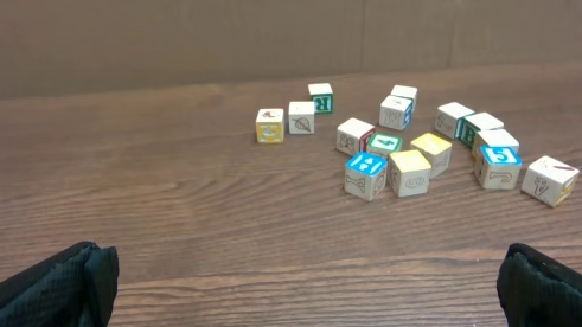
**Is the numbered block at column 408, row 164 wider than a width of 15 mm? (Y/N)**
Y

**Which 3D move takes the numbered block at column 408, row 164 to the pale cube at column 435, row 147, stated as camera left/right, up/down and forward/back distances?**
right: 34 mm; up: 14 mm; forward: 23 mm

